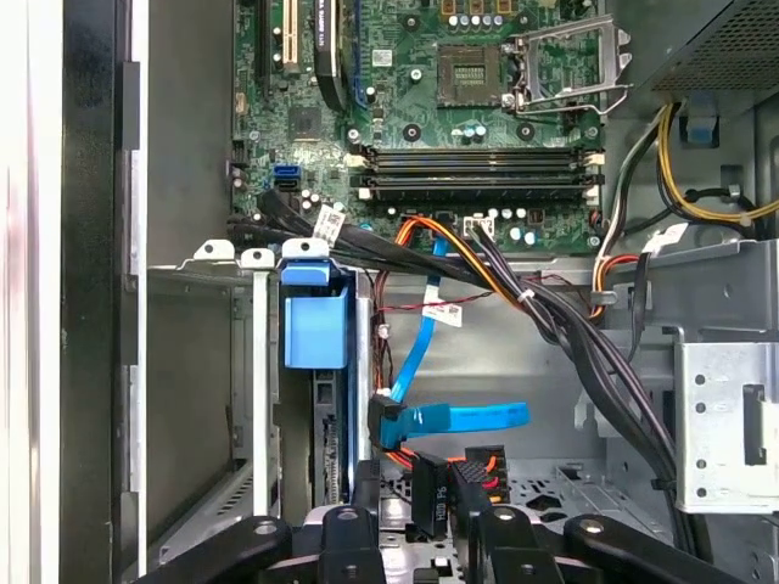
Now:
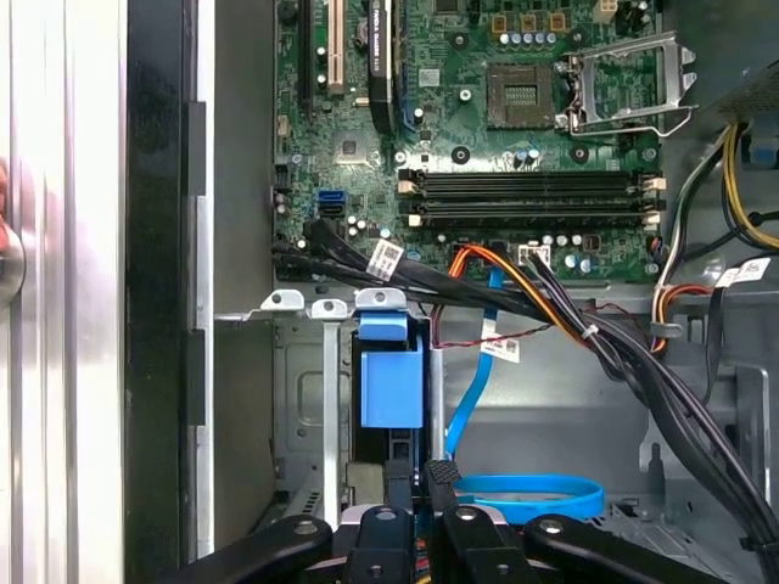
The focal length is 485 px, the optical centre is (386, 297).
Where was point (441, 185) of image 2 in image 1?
[392, 161]
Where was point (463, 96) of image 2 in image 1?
[414, 76]
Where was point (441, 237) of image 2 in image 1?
[391, 210]
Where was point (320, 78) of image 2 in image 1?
[276, 57]
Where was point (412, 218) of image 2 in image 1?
[362, 191]
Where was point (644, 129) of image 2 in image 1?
[585, 107]
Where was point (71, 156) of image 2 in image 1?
[34, 133]
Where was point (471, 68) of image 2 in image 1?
[422, 49]
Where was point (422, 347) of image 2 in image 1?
[347, 294]
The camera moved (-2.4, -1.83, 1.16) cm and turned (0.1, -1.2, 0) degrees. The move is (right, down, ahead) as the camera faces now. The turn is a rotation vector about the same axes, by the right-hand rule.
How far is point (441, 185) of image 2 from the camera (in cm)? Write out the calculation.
Same point in image 1: (392, 161)
Lens distortion: small
With the camera's turn undone = (392, 161) rotated by (-0.1, 1.2, 0) degrees = (402, 162)
Disparity in x = 402 - 441 = -39 px
Pixels from centre = 402 - 386 = 16 px
Depth = (focal length × move right - pixels from centre × move ahead) / disparity = (485 × (-2.4) - 16 × 1.16) / (-39) = (-1164 - 18.56) / (-39) = -1182.56 / (-39) = 30.3 cm
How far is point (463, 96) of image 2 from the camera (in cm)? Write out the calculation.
Same point in image 1: (414, 76)
Lens distortion: small
With the camera's turn undone = (414, 76) rotated by (-0.1, 1.2, 0) degrees = (424, 77)
Disparity in x = 424 - 463 = -39 px
Pixels from centre = 424 - 386 = 38 px
Depth = (focal length × move right - pixels from centre × move ahead) / disparity = (485 × (-2.4) - 38 × 1.16) / (-39) = (-1164 - 44.08) / (-39) = -1208.08 / (-39) = 31.0 cm
